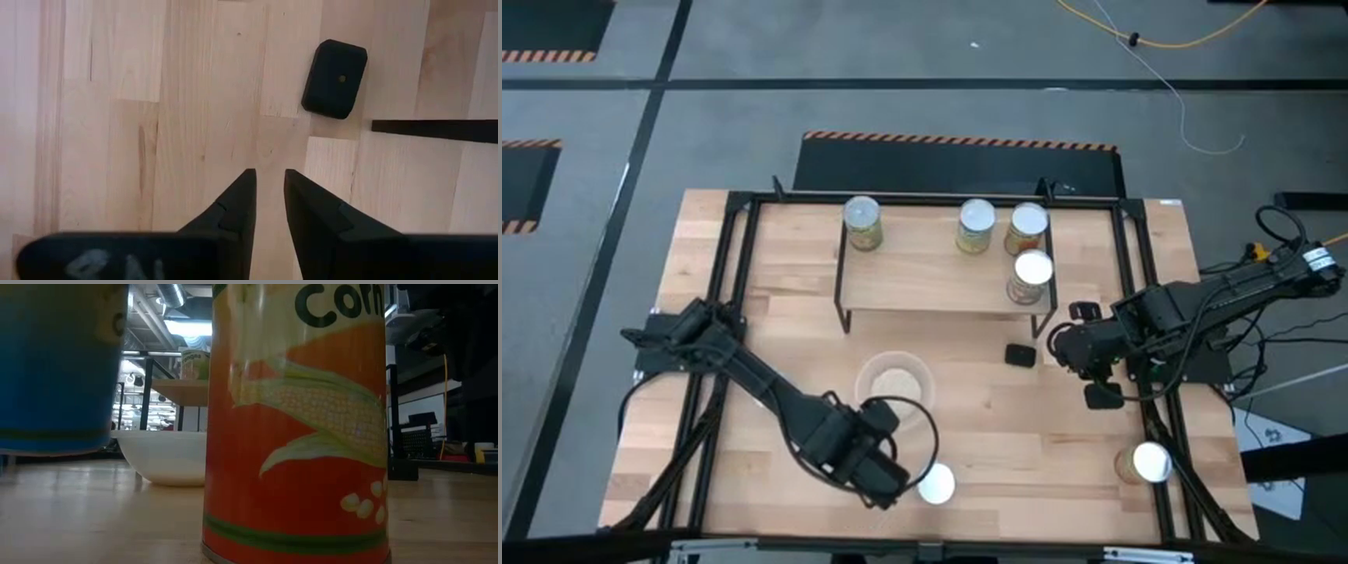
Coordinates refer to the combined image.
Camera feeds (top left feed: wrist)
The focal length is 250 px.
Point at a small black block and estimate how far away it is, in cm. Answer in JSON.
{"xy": [334, 78], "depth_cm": 20.7}
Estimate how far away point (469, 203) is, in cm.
23.7
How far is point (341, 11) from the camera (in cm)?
22.4
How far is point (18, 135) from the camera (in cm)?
24.3
